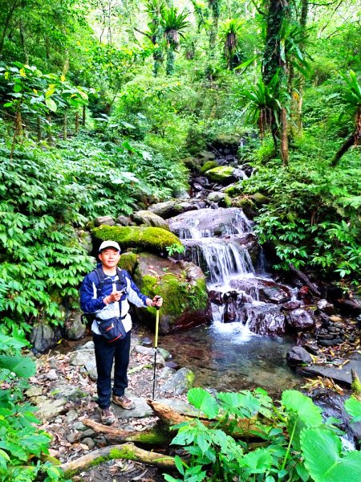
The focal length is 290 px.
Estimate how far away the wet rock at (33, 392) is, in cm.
361.9
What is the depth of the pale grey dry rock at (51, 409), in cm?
330.6
